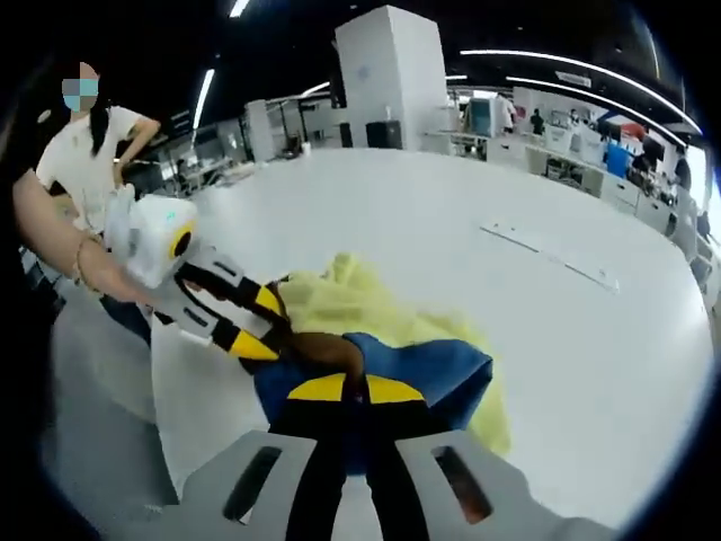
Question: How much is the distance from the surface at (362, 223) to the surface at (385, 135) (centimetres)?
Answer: ~240.4 centimetres

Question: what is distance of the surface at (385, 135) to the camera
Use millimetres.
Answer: ~2362 millimetres

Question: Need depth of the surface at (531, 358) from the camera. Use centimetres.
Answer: ~17.8 centimetres

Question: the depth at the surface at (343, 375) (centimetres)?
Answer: ~10.7 centimetres

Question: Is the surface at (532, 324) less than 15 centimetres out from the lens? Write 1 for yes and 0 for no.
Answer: 0

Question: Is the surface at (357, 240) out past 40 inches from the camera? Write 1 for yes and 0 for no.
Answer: 0

